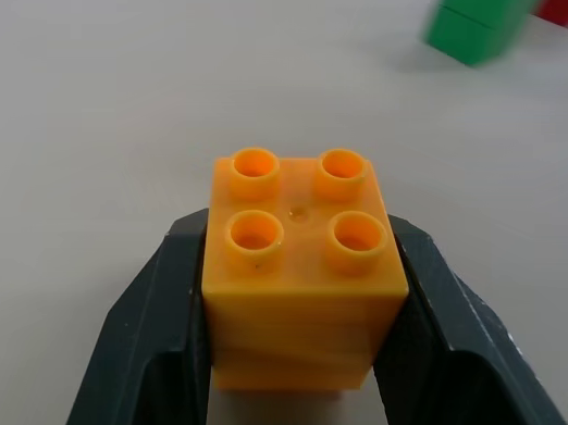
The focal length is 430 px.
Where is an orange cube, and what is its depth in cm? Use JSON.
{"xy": [305, 286], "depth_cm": 6.5}
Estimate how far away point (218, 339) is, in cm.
7.2
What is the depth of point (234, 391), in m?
0.078
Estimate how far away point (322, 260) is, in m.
0.068
